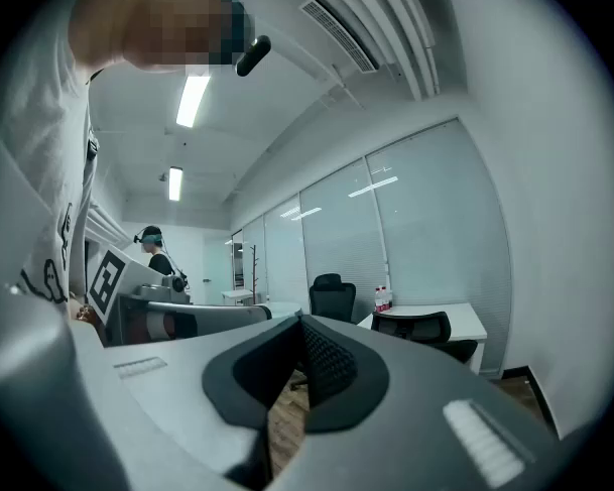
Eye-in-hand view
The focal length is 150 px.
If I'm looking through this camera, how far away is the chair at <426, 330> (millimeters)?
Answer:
It's 442 mm away.
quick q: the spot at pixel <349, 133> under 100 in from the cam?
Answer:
Yes
